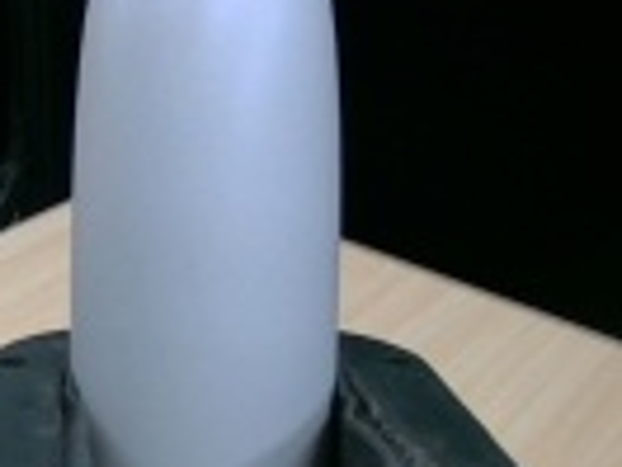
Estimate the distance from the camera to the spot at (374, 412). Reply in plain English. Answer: It's 8.9 centimeters away.
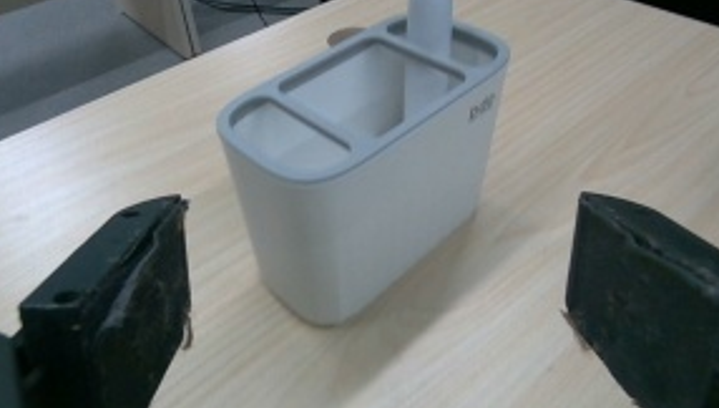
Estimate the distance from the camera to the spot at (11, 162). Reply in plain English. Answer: It's 39.8 centimeters away.
